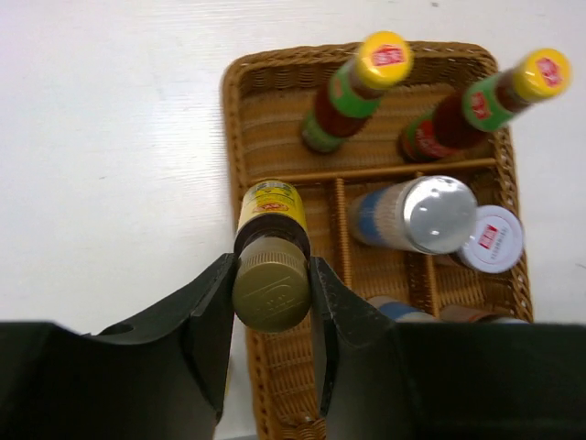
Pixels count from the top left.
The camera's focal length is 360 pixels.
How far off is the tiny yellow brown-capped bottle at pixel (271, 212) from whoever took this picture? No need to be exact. 16 cm.
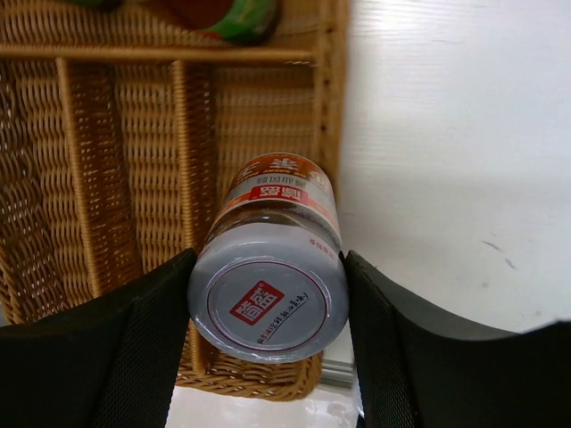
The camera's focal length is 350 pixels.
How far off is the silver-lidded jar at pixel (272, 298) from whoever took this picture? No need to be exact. 13 cm.
